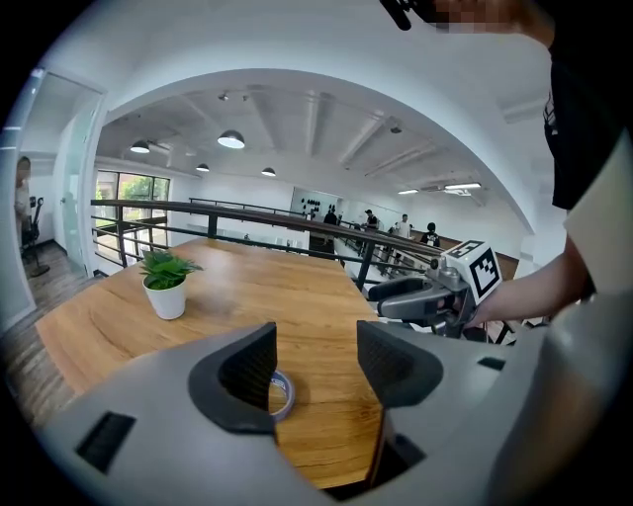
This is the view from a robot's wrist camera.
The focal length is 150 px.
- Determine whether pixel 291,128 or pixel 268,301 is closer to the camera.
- Should be pixel 268,301.
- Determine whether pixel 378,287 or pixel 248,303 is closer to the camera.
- Should be pixel 378,287.
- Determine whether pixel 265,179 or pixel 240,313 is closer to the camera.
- Should be pixel 240,313.
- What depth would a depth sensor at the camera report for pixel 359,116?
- 275.6 cm or so.
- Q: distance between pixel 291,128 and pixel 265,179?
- I get 232.9 cm.
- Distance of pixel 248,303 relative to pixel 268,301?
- 6.4 cm
